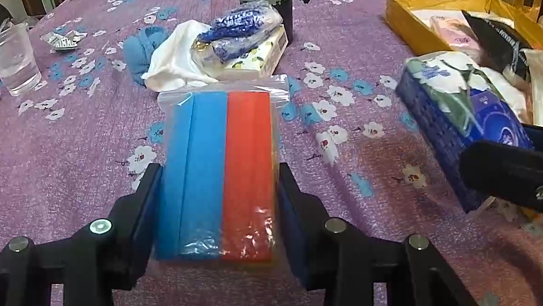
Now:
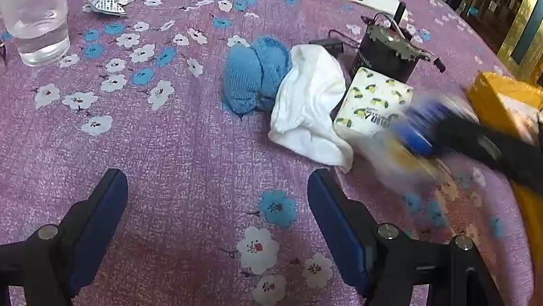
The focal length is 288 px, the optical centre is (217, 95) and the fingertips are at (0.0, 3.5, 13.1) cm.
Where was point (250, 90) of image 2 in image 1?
[141, 64]
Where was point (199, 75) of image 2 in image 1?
[123, 69]
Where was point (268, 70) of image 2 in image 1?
[146, 47]
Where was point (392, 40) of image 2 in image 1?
out of view
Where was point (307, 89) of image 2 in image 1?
[168, 50]
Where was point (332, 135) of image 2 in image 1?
[200, 76]
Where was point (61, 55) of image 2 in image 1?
[35, 83]
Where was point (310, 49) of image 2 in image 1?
[181, 25]
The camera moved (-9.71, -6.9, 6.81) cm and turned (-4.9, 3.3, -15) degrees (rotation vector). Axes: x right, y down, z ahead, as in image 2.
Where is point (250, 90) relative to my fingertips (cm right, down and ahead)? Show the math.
In image 1: (141, 64)
Lens distortion: small
Corrected for the turn = (141, 64) rotated by (4.9, -3.3, 15) degrees = (136, 17)
Parallax in x = 136 - 250 = -114 px
Pixels from centre = 136 - 217 = -81 px
Depth = (focal length × move right - pixels from centre × move ahead) / parallax = (288 × (-9.71) - (-81) × 6.81) / (-114) = (-2796.48 - (-551.61)) / (-114) = -2244.87 / (-114) = 19.7 cm
Right of the camera = (x - centre x) × depth / focal length = (250 - 217) × 19.7 / 288 = 2.3 cm
Down from the camera = (y - centre y) × depth / focal length = (90 - 95) × 19.7 / 288 = -0.3 cm
From the fingertips = (right, down, depth) - fingertips = (2.3, -0.3, 19.7) - (0.0, 3.5, 13.1) = (2.3, -3.8, 6.6) cm
Between the fingers? no
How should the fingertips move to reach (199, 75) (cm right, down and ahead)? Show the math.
In image 1: (123, 69)
Lens distortion: too large to triangulate
Estimated depth ≈ 23.9 cm
Right of the camera = (x - centre x) × depth / focal length = (199 - 217) × 23.9 / 288 = -1.5 cm
Down from the camera = (y - centre y) × depth / focal length = (75 - 95) × 23.9 / 288 = -1.7 cm
From the fingertips = (right, down, depth) - fingertips = (-1.5, -1.7, 23.9) - (0.0, 3.5, 13.1) = (-1.5, -5.2, 10.8) cm
Between the fingers? no
